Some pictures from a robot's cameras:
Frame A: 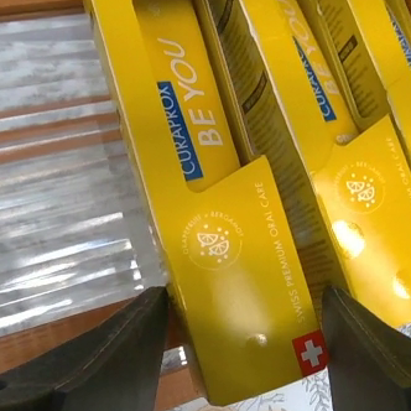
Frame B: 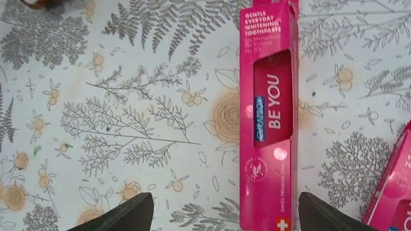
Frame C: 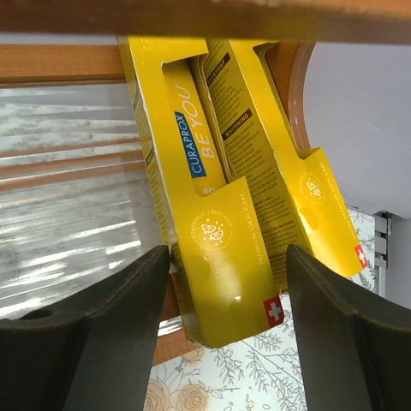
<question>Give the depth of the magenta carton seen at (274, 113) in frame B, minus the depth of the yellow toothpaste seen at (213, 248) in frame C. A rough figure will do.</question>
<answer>7 cm.</answer>
